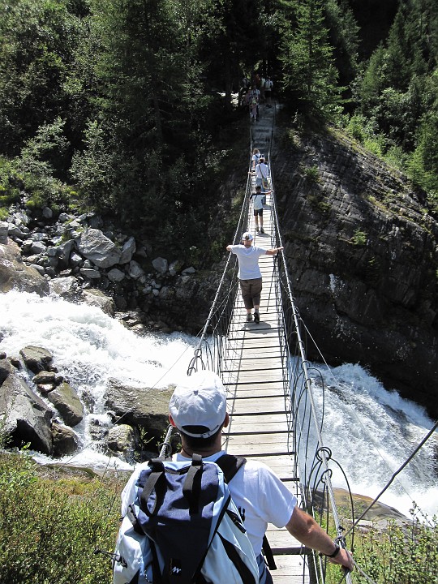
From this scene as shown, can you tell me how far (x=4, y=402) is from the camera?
6.30 metres

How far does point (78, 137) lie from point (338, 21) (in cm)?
1599

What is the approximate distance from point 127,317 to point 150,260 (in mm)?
1787

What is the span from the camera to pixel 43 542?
3.34 m

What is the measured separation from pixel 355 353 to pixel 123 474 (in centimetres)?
687

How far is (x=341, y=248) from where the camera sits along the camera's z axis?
37.2 feet

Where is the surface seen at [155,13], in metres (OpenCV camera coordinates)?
(-1.68, -7.33, 11.89)

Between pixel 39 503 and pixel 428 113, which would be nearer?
pixel 39 503

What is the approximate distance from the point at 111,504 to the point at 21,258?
7664 millimetres

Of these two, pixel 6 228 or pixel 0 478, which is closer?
pixel 0 478

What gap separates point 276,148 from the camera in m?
13.0

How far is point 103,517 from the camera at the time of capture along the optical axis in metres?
3.80

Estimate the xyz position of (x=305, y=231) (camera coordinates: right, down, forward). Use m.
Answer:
(2.18, -1.53, 11.41)

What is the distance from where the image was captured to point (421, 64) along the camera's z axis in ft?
79.9

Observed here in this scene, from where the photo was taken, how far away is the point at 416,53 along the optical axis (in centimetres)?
2534

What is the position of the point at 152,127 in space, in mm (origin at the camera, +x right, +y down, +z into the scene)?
(-1938, -4815, 13242)

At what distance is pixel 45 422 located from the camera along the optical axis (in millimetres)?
6434

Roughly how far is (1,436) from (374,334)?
29.2 feet

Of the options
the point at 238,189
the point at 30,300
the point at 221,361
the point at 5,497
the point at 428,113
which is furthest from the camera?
the point at 428,113

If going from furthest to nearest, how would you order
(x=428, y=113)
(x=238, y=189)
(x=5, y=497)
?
(x=428, y=113) → (x=238, y=189) → (x=5, y=497)

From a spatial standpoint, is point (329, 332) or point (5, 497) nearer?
point (5, 497)

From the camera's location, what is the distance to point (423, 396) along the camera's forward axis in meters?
10.9

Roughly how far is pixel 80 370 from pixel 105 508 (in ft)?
14.5
